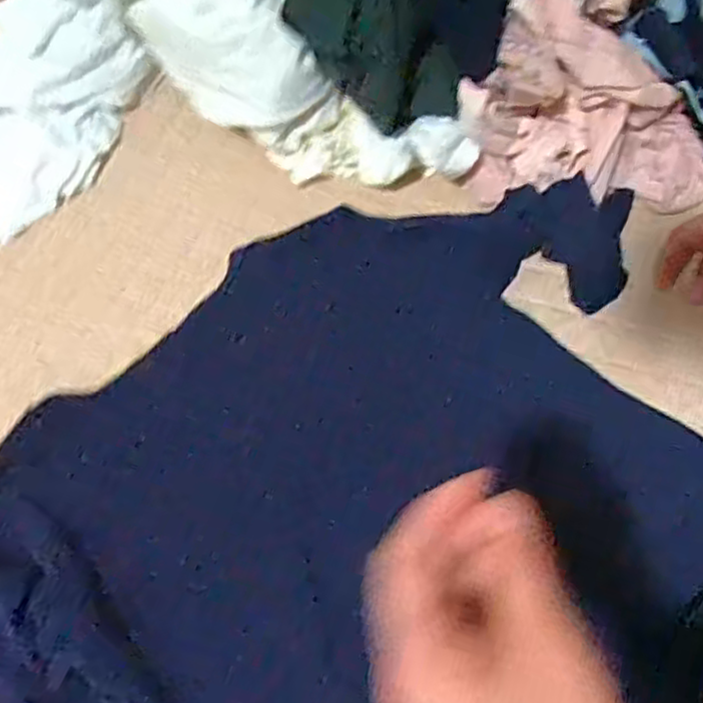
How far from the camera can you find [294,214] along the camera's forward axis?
656mm

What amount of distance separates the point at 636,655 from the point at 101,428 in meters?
0.40

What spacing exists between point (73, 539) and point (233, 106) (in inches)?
13.31

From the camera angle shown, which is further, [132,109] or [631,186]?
[132,109]

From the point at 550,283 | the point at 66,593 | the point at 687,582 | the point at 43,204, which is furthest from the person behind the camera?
the point at 43,204

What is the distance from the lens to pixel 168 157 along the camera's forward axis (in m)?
0.70

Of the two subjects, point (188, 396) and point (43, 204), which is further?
point (43, 204)

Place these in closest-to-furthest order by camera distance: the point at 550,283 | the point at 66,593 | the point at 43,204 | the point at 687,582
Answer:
the point at 687,582, the point at 66,593, the point at 550,283, the point at 43,204

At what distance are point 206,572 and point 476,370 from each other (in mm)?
230

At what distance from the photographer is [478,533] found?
26.0cm

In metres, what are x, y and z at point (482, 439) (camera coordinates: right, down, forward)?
(0.100, 0.064, 0.537)

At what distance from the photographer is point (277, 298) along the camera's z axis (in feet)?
1.95

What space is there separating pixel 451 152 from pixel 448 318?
141 mm

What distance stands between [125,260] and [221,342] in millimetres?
135

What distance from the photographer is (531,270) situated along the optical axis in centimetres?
57.6

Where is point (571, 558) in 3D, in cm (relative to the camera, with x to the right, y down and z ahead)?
(15.1, 13.9, 48.3)

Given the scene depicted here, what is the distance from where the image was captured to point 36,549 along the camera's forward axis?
0.53 m

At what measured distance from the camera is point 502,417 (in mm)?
537

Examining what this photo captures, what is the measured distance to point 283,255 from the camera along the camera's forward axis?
0.60 m

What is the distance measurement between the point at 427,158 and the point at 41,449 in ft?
1.16

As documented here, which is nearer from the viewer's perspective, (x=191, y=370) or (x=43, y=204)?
(x=191, y=370)

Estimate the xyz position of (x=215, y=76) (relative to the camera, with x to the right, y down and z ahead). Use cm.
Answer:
(-10.0, -21.6, 58.6)

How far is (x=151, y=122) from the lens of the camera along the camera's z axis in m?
0.71
